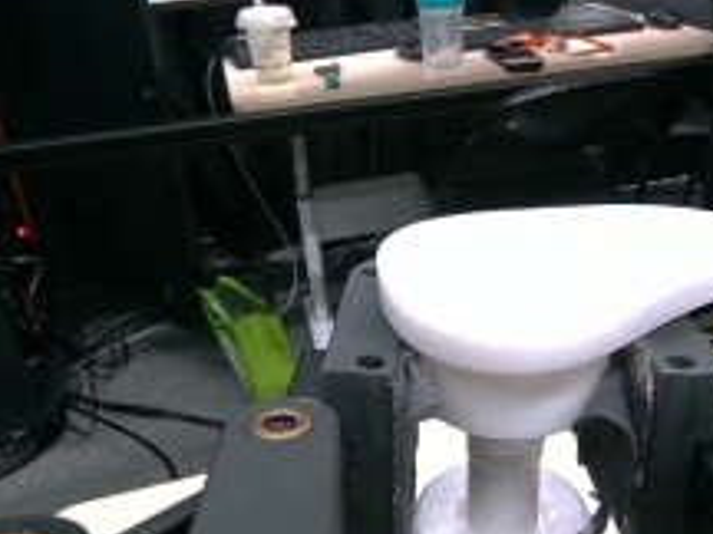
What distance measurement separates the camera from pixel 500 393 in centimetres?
8.5

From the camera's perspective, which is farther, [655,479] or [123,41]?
[123,41]

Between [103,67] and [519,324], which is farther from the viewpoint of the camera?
[103,67]

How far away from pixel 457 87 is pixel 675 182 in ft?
5.234

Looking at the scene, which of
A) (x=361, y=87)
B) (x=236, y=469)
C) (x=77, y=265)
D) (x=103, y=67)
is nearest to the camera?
(x=236, y=469)

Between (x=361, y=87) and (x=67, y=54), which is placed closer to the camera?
(x=361, y=87)

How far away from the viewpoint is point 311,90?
1280 mm

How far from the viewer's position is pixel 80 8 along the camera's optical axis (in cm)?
155.0

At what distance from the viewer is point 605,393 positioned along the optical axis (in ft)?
0.287

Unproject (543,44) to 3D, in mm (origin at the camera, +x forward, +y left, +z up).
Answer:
(1384, -369, 439)

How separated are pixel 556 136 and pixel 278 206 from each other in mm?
1029

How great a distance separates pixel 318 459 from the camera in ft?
0.223

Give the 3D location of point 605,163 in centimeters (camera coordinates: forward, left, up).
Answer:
(156.7, -56.3, 23.4)

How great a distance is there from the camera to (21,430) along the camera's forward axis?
157.7 centimetres

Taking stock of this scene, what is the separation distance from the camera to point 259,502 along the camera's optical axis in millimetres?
62

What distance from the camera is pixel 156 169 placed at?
165.3 centimetres

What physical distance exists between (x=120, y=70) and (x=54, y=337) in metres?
0.673

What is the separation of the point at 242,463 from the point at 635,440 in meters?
0.046

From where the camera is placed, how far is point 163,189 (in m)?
1.673

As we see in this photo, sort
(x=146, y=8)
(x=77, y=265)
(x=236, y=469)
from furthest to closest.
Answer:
(x=77, y=265)
(x=146, y=8)
(x=236, y=469)

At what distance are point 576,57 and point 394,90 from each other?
35.3 cm

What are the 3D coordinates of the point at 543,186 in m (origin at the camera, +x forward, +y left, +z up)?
(1.523, -0.406, 0.175)

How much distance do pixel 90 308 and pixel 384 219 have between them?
2.885 ft
